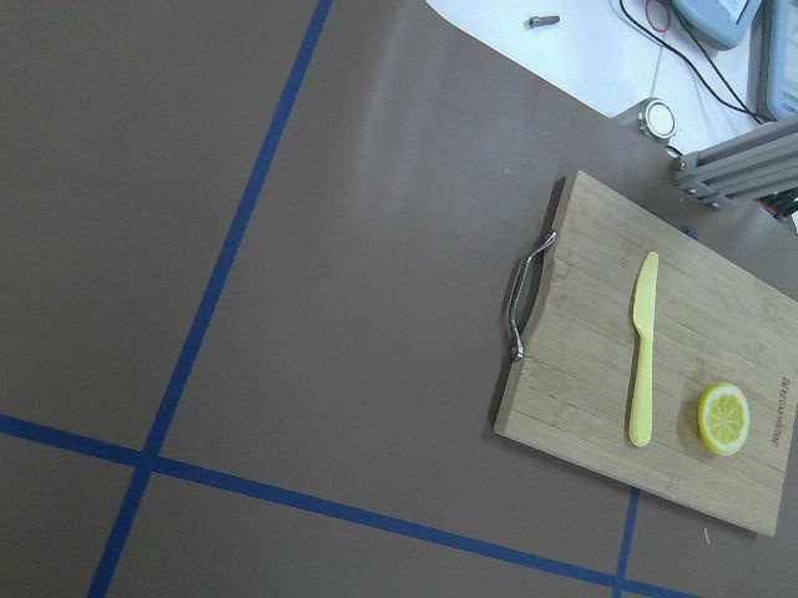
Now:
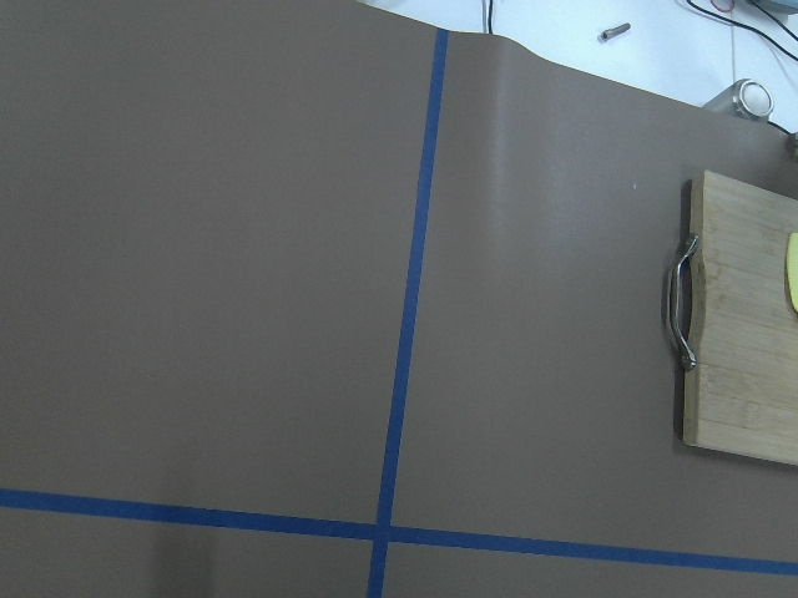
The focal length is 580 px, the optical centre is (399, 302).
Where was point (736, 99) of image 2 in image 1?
[641, 116]
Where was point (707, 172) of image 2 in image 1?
[581, 172]
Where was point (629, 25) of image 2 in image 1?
[558, 18]
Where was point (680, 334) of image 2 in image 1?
[514, 325]
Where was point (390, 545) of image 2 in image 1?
[153, 475]
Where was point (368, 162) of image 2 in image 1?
[224, 76]
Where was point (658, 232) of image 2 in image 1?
[520, 221]
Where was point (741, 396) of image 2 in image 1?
[559, 397]
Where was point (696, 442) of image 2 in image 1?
[504, 432]
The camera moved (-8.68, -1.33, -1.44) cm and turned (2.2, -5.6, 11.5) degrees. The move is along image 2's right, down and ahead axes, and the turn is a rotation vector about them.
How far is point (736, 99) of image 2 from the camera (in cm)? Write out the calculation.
Same point in image 1: (641, 116)
Lens distortion: small
Corrected for the turn = (641, 116) rotated by (-2.2, 5.6, -11.5) degrees = (664, 81)
Shift in x = 664 - 736 = -72 px
Pixels from centre = 664 - 399 = 265 px
Depth = (focal length * move right - pixels from centre * move ahead) / shift = (580 * (-8.68) - 265 * (-1.44)) / (-72) = (-5034.4 - (-381.6)) / (-72) = -4652.8 / (-72) = 64.6 cm
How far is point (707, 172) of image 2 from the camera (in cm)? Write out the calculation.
Same point in image 1: (581, 172)
Lens distortion: small
Corrected for the turn = (581, 172) rotated by (-2.2, 5.6, -11.5) degrees = (614, 151)
Shift in x = 614 - 707 = -93 px
Pixels from centre = 614 - 399 = 215 px
Depth = (focal length * move right - pixels from centre * move ahead) / shift = (580 * (-8.68) - 215 * (-1.44)) / (-93) = (-5034.4 - (-309.6)) / (-93) = -4724.8 / (-93) = 50.8 cm
